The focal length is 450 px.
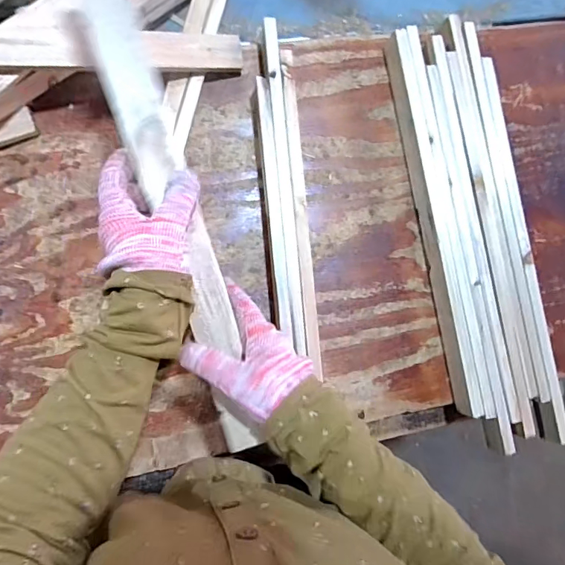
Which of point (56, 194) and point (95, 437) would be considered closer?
point (95, 437)

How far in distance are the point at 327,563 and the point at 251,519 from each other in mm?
64

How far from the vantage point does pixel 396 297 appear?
58.3cm

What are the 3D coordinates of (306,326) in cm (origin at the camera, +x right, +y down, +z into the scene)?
(2.8, 5.1, 52.3)

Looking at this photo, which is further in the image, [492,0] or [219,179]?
[492,0]

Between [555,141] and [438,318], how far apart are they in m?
0.319

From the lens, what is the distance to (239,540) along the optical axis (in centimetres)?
25.8

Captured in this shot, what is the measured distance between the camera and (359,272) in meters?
0.580

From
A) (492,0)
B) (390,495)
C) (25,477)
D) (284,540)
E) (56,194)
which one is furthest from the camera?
(492,0)

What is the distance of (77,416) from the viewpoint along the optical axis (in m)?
0.322

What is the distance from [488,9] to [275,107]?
1.238 ft

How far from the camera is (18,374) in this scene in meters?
0.511

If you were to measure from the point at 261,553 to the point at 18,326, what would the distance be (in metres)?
0.410

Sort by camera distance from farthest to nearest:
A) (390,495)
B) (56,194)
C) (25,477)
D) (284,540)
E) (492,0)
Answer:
(492,0), (56,194), (390,495), (25,477), (284,540)

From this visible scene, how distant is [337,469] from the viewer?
0.360 meters

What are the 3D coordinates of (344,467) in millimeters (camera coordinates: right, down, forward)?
(49, 148, 358)

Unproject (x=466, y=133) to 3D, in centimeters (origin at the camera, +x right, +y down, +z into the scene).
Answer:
(23.6, -19.1, 57.4)

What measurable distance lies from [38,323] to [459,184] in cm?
53.7

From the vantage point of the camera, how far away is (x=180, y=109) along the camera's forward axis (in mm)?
543

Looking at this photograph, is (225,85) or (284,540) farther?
(225,85)

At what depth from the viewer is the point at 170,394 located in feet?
1.756

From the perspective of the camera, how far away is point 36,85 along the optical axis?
1.661 feet

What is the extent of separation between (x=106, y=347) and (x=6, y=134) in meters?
0.341
